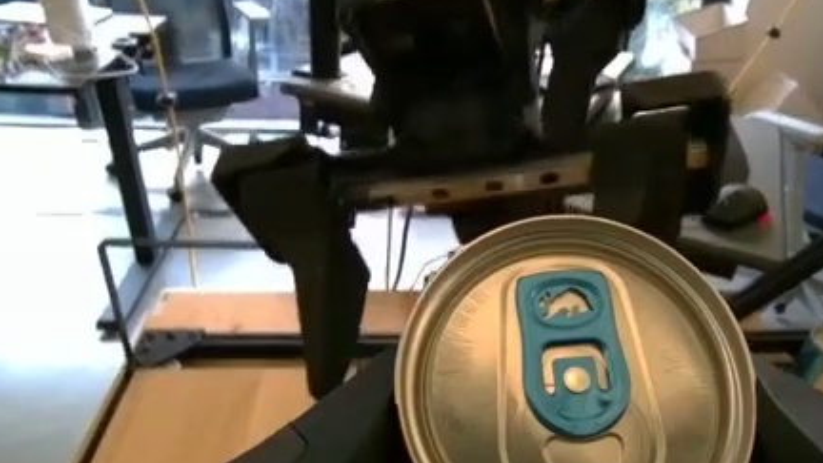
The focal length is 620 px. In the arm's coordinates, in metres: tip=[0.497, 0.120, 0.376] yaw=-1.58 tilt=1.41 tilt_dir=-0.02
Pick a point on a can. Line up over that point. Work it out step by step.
Can: pixel (574, 393)
Spot straight below the gripper: (540, 372)
Gap right in the picture ≈ 0.000 m
Gap up in the picture ≈ -0.022 m
Picture right, in the arm's axes = (cos(yaw), sin(yaw)) = (cos(-1.58), sin(-1.58)) = (-0.009, -1.000)
Picture up, in the arm's axes = (-sin(yaw), cos(yaw)) = (1.000, -0.009)
Move = gap right × picture right + gap up × picture up = 0.000 × (-0.009, -1.000) + (-0.022) × (1.000, -0.009) = (-0.022, 0.000) m
New position = tip + move = (0.497, 0.120) + (-0.022, 0.000) = (0.475, 0.120) m
Length of the move = √((-0.022)² + 0.000²) = 0.022 m
Lined up already (within 0.02 m)? 0.022 ≥ 0.02, so no
